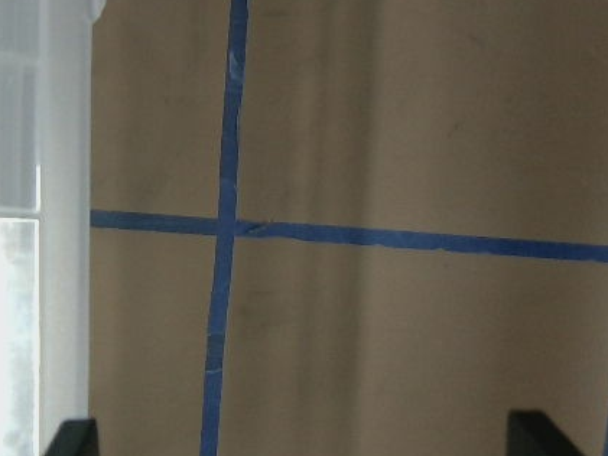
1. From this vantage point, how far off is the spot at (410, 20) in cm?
36.6
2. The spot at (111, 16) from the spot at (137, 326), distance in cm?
17.4
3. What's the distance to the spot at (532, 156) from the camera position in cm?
38.5
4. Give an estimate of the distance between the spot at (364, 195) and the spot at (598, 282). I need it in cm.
14.4
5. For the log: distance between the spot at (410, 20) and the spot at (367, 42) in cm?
2.6
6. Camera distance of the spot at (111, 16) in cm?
35.0
